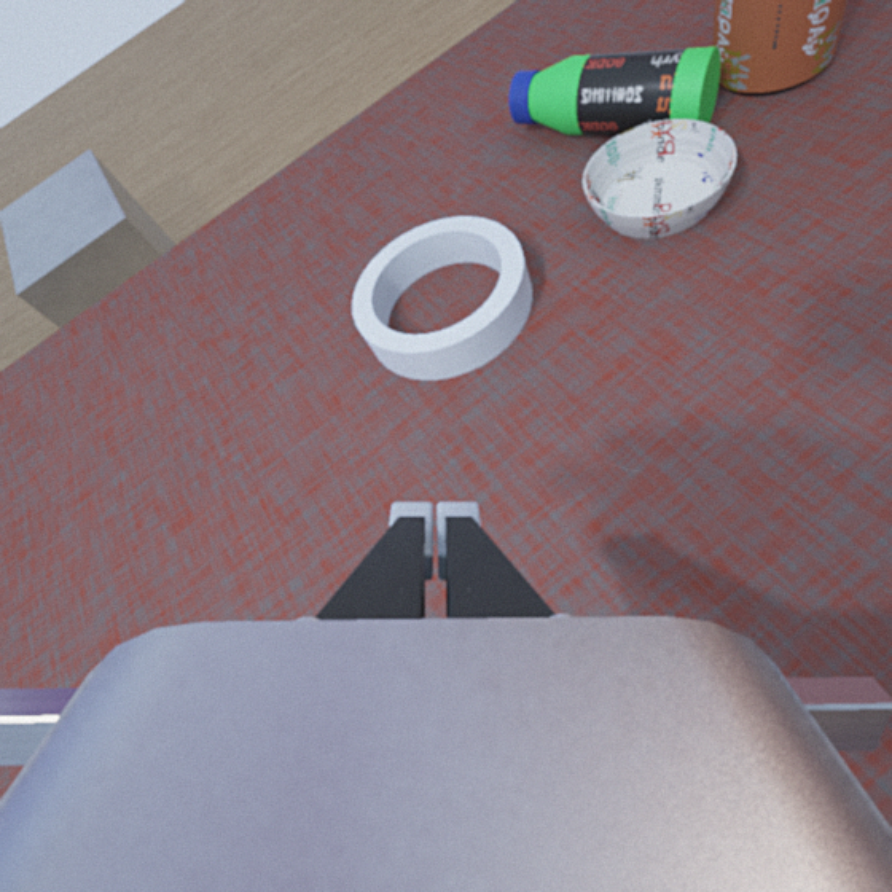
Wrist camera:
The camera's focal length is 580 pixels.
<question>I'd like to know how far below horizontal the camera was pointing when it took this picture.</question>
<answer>About 55°.</answer>
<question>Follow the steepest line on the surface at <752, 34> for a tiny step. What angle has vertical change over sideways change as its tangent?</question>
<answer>About 90°.</answer>
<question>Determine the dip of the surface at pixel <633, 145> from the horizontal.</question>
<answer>About 71°.</answer>
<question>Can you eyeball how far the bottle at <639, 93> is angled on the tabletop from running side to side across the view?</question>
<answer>About 28°.</answer>
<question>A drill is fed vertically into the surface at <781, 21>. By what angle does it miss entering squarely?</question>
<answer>About 90°.</answer>
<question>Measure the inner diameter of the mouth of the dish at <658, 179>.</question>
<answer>About 74 mm.</answer>
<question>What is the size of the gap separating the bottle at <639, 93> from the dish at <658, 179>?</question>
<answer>About 4 mm.</answer>
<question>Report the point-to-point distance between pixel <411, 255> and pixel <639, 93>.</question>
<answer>About 157 mm.</answer>
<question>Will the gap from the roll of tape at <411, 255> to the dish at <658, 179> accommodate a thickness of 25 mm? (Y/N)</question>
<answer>Y.</answer>
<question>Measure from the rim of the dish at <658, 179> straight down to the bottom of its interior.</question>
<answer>About 20 mm.</answer>
